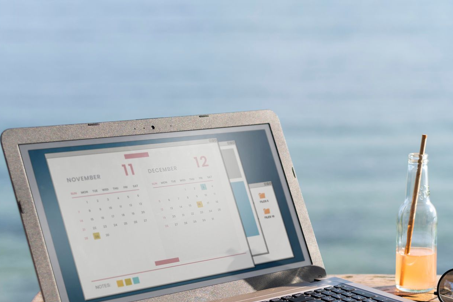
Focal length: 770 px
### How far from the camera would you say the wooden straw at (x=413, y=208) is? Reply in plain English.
The wooden straw at (x=413, y=208) sits about 963mm away.

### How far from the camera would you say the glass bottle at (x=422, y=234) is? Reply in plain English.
The glass bottle at (x=422, y=234) sits about 998mm away.

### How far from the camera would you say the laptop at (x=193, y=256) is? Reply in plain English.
The laptop at (x=193, y=256) sits about 864mm away.

